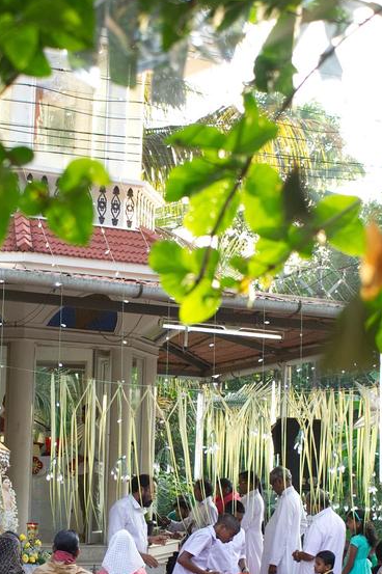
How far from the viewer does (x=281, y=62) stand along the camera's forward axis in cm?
252

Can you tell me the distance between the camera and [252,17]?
7.91 ft

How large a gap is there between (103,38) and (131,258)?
36.6 ft

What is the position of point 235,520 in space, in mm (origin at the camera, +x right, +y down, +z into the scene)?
(403, 2103, 10557)

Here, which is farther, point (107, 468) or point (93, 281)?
point (107, 468)

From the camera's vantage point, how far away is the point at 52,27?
82.9 inches

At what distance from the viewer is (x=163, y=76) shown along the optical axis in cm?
249

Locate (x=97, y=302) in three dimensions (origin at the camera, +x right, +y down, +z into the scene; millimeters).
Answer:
(-1005, 167, 12663)

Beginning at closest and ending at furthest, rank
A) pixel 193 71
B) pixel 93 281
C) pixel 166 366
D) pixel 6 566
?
pixel 193 71
pixel 6 566
pixel 93 281
pixel 166 366

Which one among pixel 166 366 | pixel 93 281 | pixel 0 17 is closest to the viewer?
pixel 0 17

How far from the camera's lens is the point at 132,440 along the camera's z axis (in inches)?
550

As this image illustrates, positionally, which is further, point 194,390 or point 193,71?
point 194,390

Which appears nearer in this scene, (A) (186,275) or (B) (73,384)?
(A) (186,275)

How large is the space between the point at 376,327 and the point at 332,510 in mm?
9860

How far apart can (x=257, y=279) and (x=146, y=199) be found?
40.5 ft

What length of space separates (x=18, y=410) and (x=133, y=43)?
38.0 feet

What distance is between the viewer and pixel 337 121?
3331mm

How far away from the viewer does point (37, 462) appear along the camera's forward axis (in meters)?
13.5

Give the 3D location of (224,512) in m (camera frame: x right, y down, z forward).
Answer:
(0.35, 2.29, 11.93)

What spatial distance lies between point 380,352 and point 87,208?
0.77m

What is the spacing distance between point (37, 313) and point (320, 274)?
12.8 ft

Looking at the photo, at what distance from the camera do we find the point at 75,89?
11588 millimetres

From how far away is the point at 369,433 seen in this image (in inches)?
509
